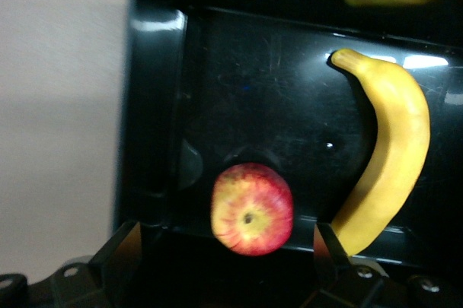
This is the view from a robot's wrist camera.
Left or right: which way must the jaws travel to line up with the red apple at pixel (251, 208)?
right
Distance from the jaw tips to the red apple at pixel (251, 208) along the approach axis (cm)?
5.9 centimetres
